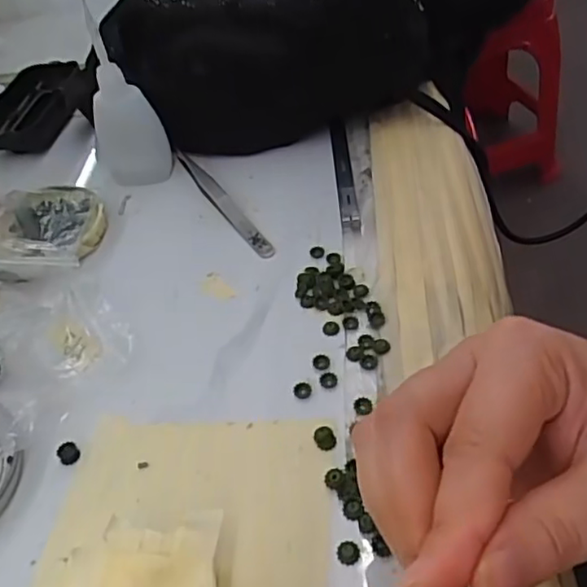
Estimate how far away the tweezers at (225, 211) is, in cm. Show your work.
Opposite edges: (177, 151), (272, 256)
Real size across the line of sight ≈ 9.1 cm
Apparent size = √((272 - 177)² + (256 - 151)²) = 142 px
Focal length ≈ 620 px
Depth = focal length · real size / apparent size = 620 · 9.1 / 142 = 39.7 cm
